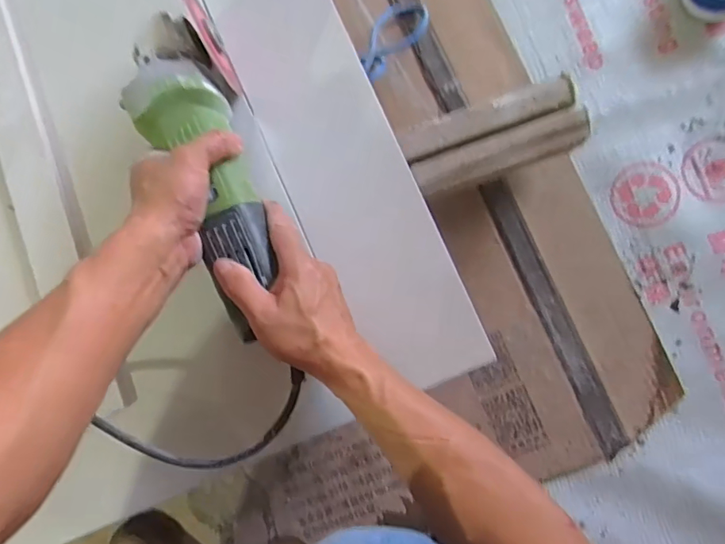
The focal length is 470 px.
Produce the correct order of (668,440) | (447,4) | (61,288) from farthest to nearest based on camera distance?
(447,4), (668,440), (61,288)

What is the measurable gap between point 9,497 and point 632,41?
0.659 meters

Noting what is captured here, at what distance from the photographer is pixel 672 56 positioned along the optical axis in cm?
50.6

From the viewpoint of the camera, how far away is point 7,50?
1.620ft

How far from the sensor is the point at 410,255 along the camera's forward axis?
432 millimetres

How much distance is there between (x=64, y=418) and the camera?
277 millimetres

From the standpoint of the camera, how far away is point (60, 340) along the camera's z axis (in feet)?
0.925

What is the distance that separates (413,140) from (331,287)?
0.186 meters

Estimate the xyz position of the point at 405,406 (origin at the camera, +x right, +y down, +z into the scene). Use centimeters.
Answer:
(3.1, 9.4, 32.8)

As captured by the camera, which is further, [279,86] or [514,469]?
[279,86]

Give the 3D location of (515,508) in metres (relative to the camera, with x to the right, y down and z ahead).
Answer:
(0.096, 0.149, 0.290)

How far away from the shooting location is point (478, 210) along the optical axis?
1.698 ft

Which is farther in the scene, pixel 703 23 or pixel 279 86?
pixel 703 23

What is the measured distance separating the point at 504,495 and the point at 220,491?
0.382 meters

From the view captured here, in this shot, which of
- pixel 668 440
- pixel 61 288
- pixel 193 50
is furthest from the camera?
pixel 668 440

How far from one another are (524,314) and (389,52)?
13.06 inches

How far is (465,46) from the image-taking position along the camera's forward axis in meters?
0.547

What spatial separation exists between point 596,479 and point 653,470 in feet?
0.187

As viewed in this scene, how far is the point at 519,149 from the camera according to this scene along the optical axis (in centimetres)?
45.3

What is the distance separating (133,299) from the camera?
1.053 ft

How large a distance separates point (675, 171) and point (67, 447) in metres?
0.585

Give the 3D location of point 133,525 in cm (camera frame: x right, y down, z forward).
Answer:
(-26.7, 29.7, 55.5)

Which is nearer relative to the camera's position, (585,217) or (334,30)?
(334,30)
